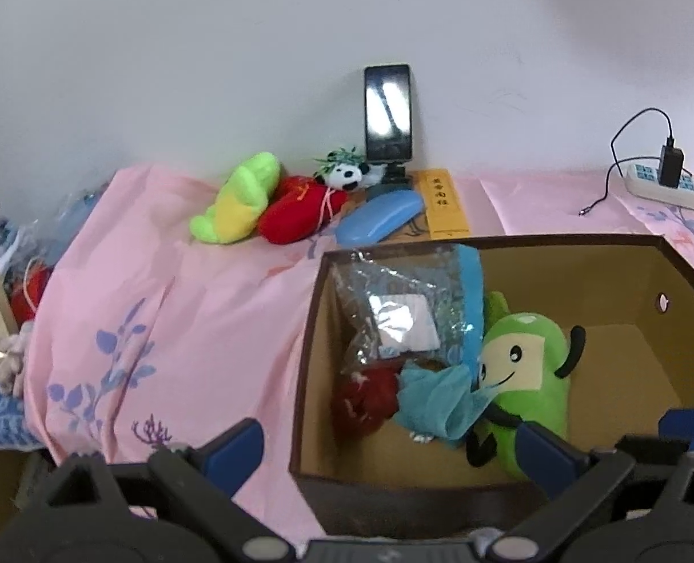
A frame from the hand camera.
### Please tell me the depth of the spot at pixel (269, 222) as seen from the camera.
about 597 millimeters

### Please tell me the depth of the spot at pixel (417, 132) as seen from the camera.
about 680 millimeters

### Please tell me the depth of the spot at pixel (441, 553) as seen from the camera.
about 55 millimeters

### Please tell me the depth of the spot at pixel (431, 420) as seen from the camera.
about 243 millimeters

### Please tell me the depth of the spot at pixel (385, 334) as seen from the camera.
about 328 millimeters

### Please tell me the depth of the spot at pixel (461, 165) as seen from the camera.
about 704 millimeters

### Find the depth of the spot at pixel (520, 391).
about 261 millimeters

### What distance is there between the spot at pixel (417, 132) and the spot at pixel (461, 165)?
about 97 millimeters

